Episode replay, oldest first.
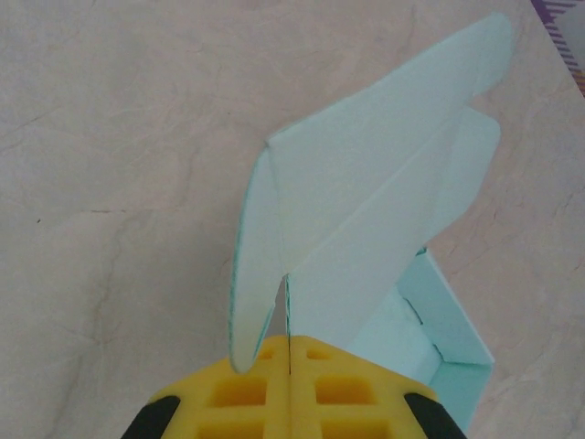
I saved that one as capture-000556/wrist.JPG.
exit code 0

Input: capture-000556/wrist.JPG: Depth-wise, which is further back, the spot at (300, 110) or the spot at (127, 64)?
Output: The spot at (300, 110).
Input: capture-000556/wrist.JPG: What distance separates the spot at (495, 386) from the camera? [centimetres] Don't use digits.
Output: Thirty-one centimetres.
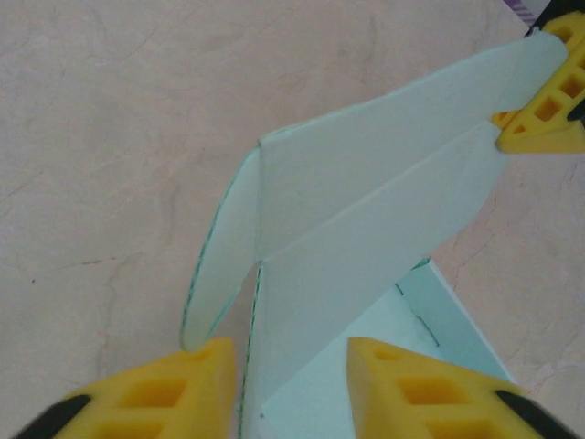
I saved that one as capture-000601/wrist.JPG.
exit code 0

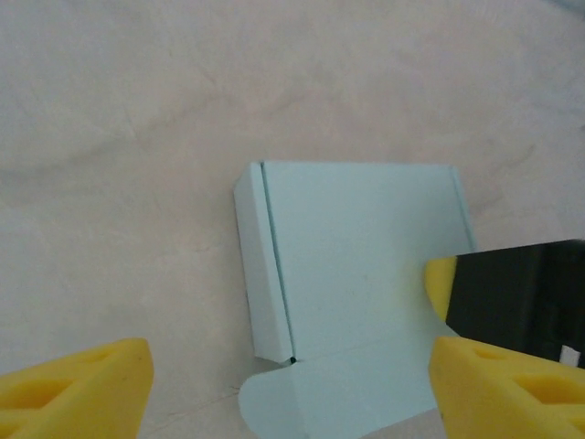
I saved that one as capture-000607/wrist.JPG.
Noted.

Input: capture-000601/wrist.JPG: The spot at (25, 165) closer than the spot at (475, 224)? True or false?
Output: True.
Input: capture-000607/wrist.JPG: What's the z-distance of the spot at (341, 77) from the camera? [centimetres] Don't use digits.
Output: Twenty-nine centimetres.
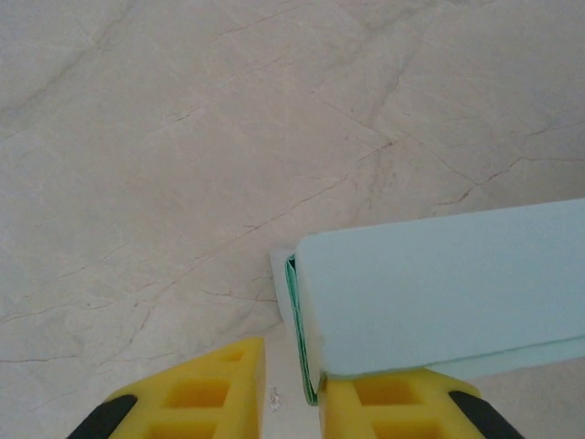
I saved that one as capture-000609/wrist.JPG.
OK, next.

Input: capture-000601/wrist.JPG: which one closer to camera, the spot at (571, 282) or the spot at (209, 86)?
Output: The spot at (209, 86).
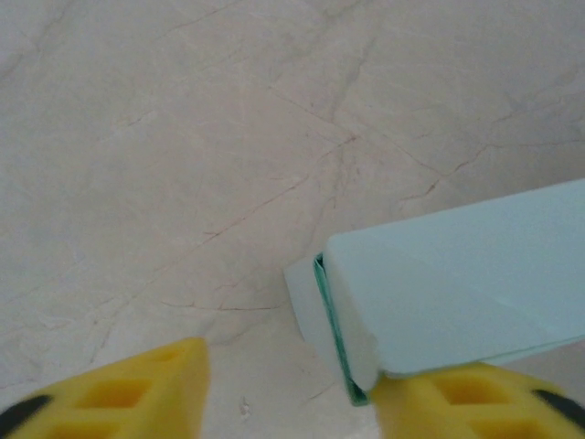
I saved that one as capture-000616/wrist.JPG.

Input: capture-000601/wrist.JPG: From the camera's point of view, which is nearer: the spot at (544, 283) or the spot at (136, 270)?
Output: The spot at (136, 270).
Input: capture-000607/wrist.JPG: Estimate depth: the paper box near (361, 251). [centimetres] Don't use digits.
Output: Twenty centimetres.
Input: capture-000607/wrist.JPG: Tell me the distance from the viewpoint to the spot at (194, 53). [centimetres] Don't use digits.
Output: Twenty-four centimetres.
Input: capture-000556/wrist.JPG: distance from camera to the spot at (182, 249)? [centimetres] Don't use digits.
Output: Twenty-one centimetres.
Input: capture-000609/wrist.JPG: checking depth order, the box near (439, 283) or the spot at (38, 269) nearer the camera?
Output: The box near (439, 283).
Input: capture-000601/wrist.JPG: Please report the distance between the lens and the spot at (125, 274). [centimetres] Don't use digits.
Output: Twenty-one centimetres.
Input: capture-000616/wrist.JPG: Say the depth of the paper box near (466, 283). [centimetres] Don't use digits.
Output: Nine centimetres.
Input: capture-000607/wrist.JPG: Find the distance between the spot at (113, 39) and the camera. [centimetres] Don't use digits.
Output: Twenty-two centimetres.
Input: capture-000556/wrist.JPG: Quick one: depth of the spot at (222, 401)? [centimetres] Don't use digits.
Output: Seven centimetres.
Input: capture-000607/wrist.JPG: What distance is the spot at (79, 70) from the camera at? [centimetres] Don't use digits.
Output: Twenty centimetres.
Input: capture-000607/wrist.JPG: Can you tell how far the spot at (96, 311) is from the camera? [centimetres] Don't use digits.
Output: Eighteen centimetres.
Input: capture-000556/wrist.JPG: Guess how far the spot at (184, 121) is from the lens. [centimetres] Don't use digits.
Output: Twenty-three centimetres.
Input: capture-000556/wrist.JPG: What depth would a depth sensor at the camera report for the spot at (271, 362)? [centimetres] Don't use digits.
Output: Eight centimetres.
